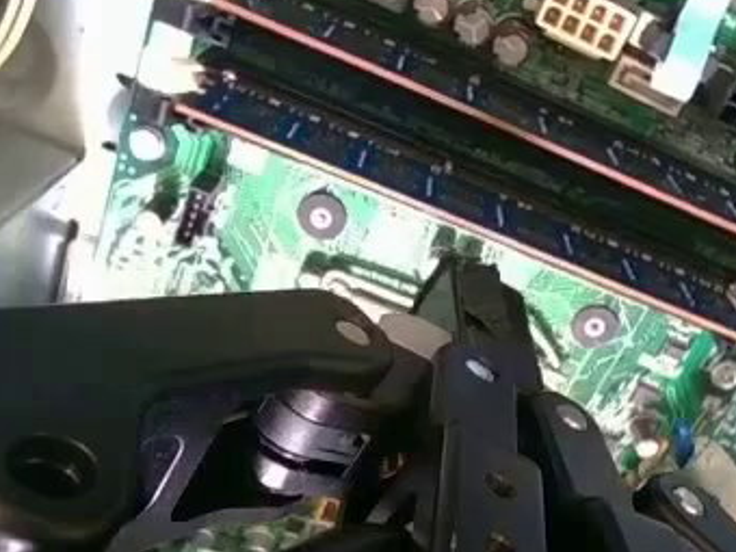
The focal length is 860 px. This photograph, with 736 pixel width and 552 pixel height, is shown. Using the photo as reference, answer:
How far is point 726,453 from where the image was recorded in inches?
7.80

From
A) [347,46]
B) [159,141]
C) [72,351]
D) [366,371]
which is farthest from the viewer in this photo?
[159,141]

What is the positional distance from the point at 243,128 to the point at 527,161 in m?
0.063

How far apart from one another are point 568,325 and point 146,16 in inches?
4.92

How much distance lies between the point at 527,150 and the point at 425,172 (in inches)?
0.98

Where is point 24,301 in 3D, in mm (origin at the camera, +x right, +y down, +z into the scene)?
(-83, 7, 217)

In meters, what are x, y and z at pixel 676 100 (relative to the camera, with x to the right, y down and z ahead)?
(0.067, -0.038, 0.183)

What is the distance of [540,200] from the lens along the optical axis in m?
0.196

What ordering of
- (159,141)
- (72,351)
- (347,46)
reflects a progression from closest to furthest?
1. (72,351)
2. (347,46)
3. (159,141)

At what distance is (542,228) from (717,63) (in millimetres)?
53

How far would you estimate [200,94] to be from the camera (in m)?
0.182

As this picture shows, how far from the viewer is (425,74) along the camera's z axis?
0.566 feet

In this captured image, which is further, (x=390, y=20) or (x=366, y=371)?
(x=390, y=20)

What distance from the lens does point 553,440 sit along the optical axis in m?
0.109

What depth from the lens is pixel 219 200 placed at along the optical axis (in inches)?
8.37

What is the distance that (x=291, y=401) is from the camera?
104mm

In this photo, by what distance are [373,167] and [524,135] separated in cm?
3.2

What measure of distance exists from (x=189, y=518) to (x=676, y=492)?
6.5cm

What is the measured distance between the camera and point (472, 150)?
0.634 feet

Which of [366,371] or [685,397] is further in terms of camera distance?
[685,397]

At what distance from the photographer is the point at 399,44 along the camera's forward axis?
0.181m

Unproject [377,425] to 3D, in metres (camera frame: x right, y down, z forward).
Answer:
(0.001, 0.019, 0.109)

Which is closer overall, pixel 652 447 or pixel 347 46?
pixel 347 46
